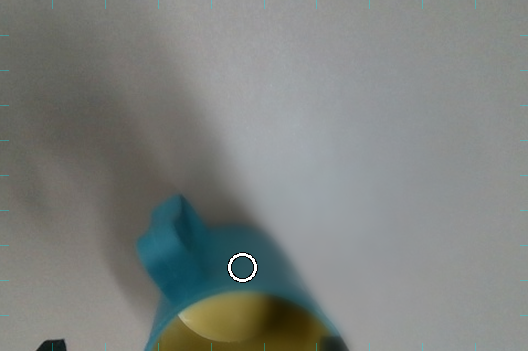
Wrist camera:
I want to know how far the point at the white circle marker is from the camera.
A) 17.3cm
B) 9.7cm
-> A) 17.3cm
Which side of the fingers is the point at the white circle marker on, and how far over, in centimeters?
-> right 1.9cm
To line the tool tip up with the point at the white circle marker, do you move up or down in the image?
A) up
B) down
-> A) up
